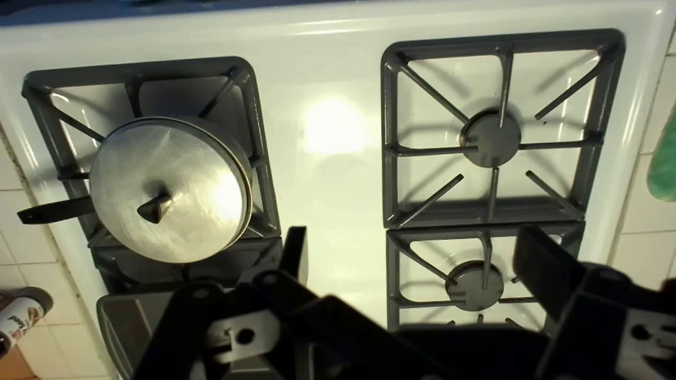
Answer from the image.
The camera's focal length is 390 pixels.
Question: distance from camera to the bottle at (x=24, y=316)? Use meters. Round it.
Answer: 0.52 m or so.

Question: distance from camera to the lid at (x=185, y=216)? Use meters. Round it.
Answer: 0.40 m or so.

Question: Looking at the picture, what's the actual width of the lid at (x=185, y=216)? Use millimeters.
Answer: Just about 159 mm.

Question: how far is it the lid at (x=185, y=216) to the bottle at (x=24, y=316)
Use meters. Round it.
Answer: About 0.32 m.

